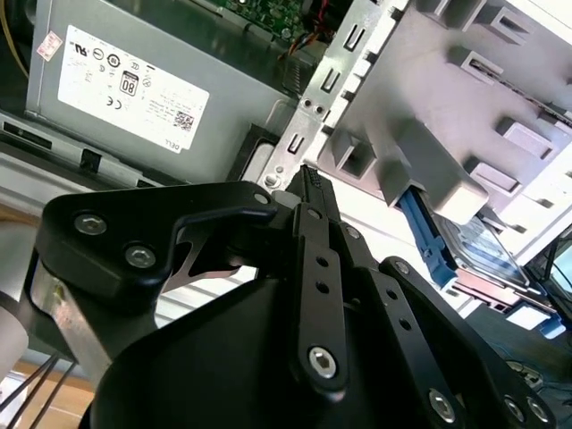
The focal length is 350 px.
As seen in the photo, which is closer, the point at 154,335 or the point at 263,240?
the point at 154,335

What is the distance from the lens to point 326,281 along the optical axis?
3.43 inches

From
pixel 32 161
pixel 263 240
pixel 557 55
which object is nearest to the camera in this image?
pixel 263 240

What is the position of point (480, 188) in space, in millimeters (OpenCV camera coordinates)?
(131, -16, 236)

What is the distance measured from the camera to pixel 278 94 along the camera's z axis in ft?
0.631

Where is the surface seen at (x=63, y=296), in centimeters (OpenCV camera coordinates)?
(-4.7, 1.8, 7.4)

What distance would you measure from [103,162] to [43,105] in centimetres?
4.4

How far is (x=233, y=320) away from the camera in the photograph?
2.89 inches

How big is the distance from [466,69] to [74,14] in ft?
0.949

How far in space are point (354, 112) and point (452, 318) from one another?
28.0cm

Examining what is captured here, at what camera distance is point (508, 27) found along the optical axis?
289 millimetres

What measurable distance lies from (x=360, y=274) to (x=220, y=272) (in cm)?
4.2

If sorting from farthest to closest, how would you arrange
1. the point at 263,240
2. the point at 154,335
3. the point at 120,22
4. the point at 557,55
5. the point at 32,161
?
the point at 557,55
the point at 32,161
the point at 120,22
the point at 263,240
the point at 154,335

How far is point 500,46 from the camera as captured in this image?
308mm

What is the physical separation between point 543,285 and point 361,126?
1.040 meters

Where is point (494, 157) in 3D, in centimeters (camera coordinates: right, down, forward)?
(21.6, -5.6, 36.2)

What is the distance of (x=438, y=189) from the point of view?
0.249 m

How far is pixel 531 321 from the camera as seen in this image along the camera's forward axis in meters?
0.276

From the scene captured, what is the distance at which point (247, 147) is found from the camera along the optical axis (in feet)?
0.651

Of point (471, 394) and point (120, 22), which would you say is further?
point (120, 22)

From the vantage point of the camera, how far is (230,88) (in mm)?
192

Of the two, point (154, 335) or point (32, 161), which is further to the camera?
point (32, 161)

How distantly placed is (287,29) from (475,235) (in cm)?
24.5
